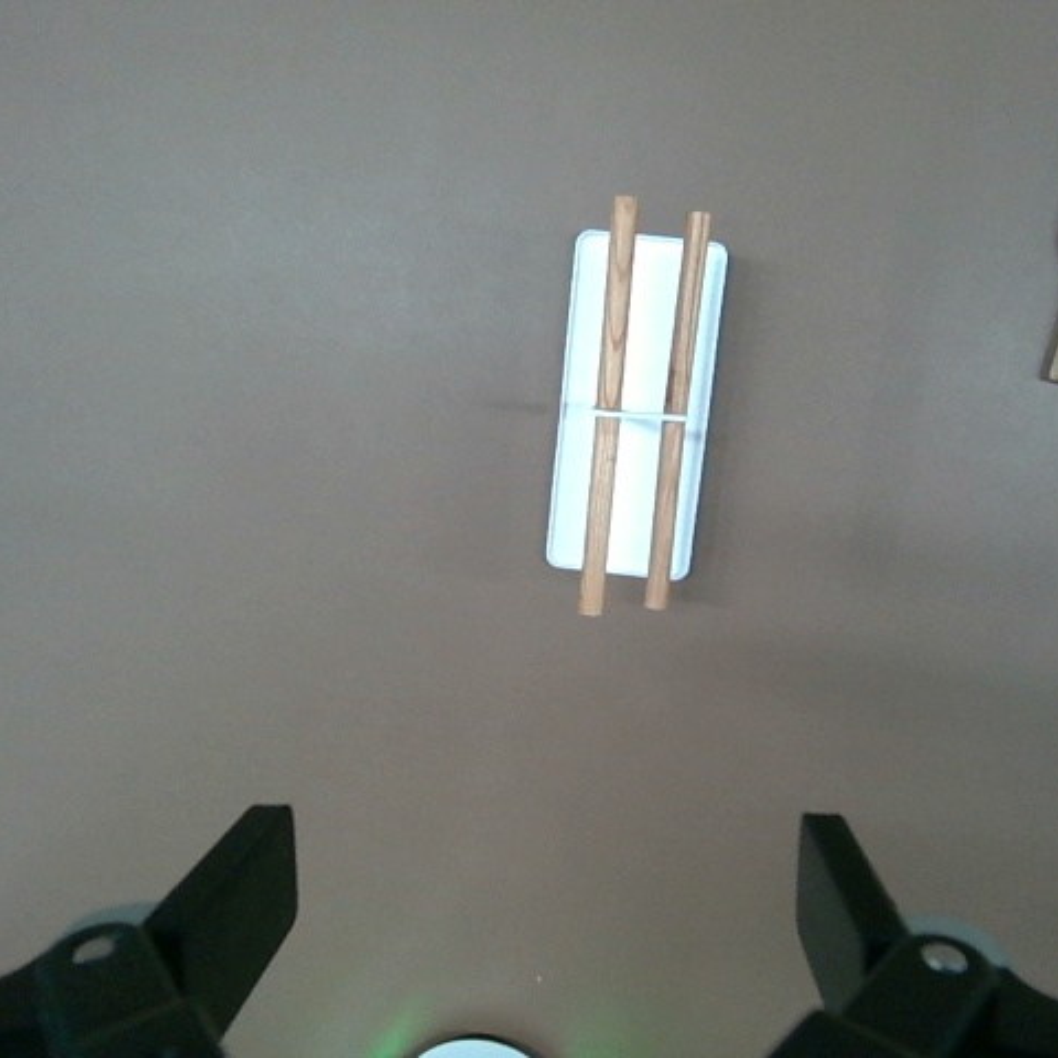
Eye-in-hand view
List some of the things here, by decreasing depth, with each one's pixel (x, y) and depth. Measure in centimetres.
- white rectangular tray: [657, 258]; 59.7 cm
- wooden stick: [697, 230]; 49.6 cm
- wooden stick: [618, 287]; 48.2 cm

